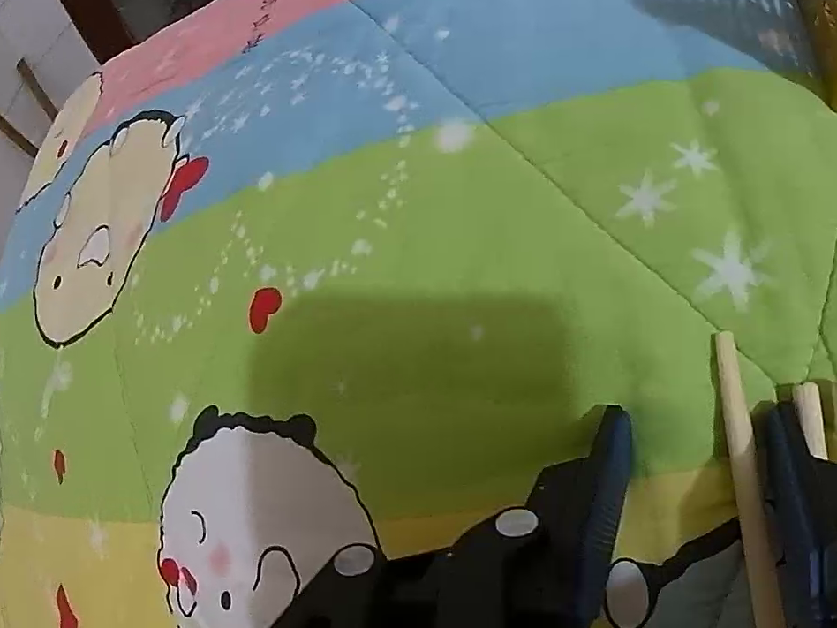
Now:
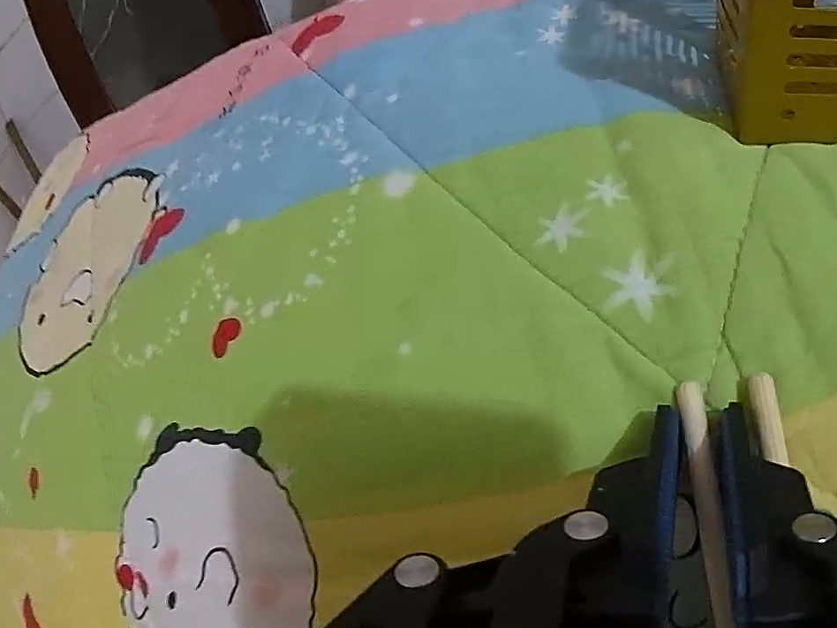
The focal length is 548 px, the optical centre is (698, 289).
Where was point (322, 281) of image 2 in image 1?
[372, 248]
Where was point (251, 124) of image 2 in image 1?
[280, 62]
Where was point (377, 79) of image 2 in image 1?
[423, 12]
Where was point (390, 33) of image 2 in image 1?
out of view
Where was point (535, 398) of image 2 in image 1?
[625, 396]
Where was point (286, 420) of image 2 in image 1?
[342, 408]
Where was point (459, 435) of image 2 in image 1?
[541, 434]
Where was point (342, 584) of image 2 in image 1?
hidden
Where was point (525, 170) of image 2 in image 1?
[601, 127]
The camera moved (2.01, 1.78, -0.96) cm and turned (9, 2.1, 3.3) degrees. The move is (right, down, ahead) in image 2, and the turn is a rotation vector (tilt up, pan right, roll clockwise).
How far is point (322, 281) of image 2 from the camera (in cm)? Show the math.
In image 1: (372, 248)
Lens distortion: too large to triangulate
Depth ≈ 14.3 cm
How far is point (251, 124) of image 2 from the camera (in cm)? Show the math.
In image 1: (280, 62)
Lens distortion: too large to triangulate
Depth ≈ 19.6 cm
